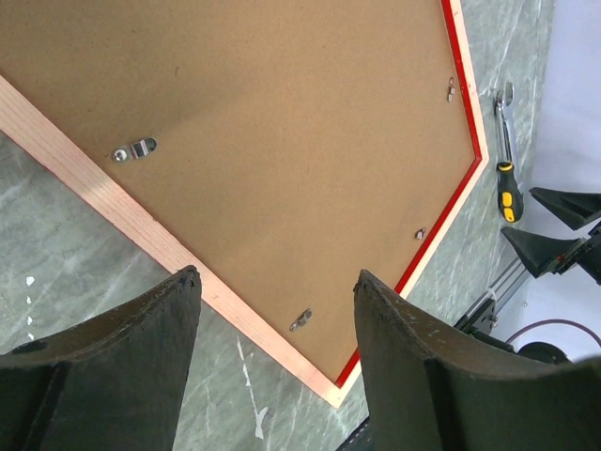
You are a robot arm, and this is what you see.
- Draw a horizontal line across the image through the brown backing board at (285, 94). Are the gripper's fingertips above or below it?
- Below.
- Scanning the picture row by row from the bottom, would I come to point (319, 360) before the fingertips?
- Yes.
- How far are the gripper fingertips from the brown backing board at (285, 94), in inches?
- About 5.9 in.
